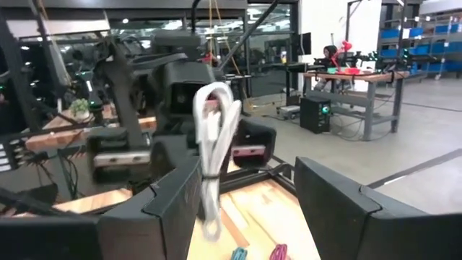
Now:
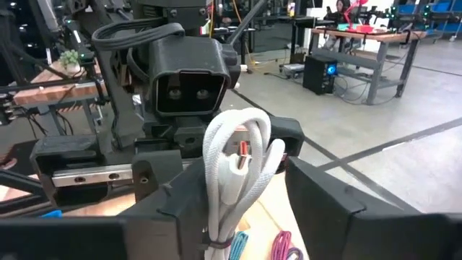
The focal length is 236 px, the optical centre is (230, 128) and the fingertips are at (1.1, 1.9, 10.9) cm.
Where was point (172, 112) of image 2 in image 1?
[179, 113]
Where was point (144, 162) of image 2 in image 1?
[160, 143]
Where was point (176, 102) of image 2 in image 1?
[182, 105]
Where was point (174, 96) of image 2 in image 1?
[181, 100]
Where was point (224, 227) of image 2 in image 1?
[212, 163]
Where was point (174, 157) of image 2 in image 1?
[180, 141]
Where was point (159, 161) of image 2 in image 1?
[170, 143]
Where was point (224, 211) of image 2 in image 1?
[210, 149]
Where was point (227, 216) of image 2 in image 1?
[212, 152]
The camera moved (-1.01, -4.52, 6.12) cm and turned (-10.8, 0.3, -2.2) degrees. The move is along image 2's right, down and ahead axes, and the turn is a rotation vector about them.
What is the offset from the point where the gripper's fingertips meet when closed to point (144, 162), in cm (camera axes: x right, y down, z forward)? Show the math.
Same point in image 1: (160, 143)
Lens distortion: small
With the camera's turn undone = (160, 143) rotated by (10.8, -0.3, 2.2) degrees = (158, 96)
Parallax in y = 96 - 162 = -66 px
Pixels from centre = 96 - 128 = -32 px
Depth = (focal length · move down - pixels from centre · move ahead) / parallax = (236 · (-4.52) - (-32) · 6.12) / (-66) = (-1066.72 - (-195.84)) / (-66) = -870.88 / (-66) = 13.2 cm
Right of the camera = (x - centre x) · depth / focal length = (144 - 230) · 13.2 / 236 = -4.8 cm
Down from the camera = (y - centre y) · depth / focal length = (162 - 128) · 13.2 / 236 = 1.9 cm
Offset = (right, down, depth) - fingertips = (-4.8, 1.9, 13.2) - (1.1, 1.9, 10.9) = (-5.9, 0.0, 2.3) cm
Between the fingers? no
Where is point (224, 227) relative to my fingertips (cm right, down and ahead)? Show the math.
Same point in image 1: (212, 163)
Lens distortion: small
With the camera's turn undone = (212, 163) rotated by (10.8, -0.3, 2.2) degrees = (210, 118)
Parallax in y = 118 - 227 = -109 px
Pixels from centre = 118 - 128 = -10 px
Depth = (focal length · move down - pixels from centre · move ahead) / parallax = (236 · (-4.52) - (-10) · 6.12) / (-109) = (-1066.72 - (-61.2)) / (-109) = -1005.52 / (-109) = 9.2 cm
Right of the camera = (x - centre x) · depth / focal length = (224 - 230) · 9.2 / 236 = -0.2 cm
Down from the camera = (y - centre y) · depth / focal length = (227 - 128) · 9.2 / 236 = 3.9 cm
Offset = (right, down, depth) - fingertips = (-0.2, 3.9, 9.2) - (1.1, 1.9, 10.9) = (-1.3, 2.0, -1.7) cm
Between the fingers? maybe
